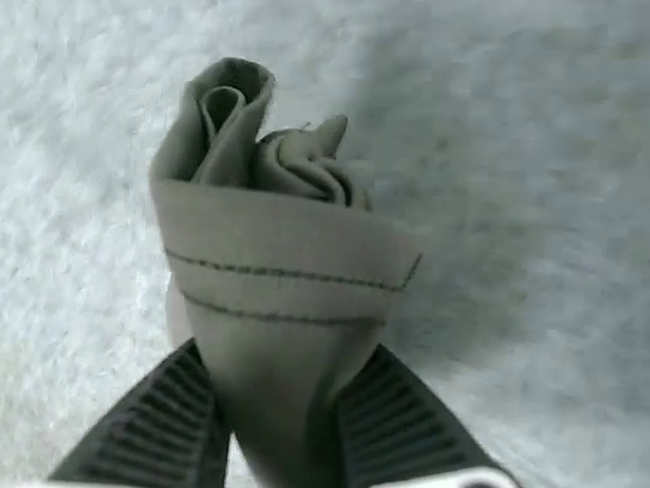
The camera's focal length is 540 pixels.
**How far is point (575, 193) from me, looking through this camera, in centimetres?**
Approx. 19.8 centimetres.

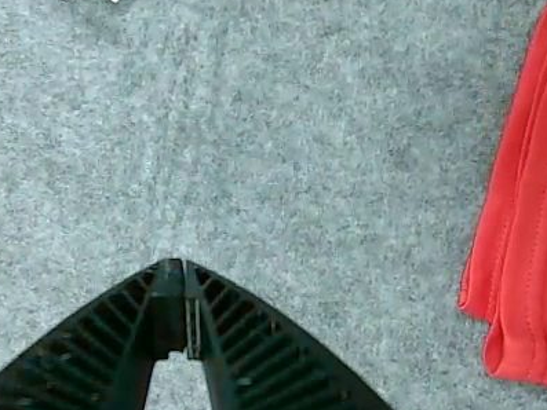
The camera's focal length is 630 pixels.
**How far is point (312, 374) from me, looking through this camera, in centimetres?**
Approx. 9.7 centimetres.

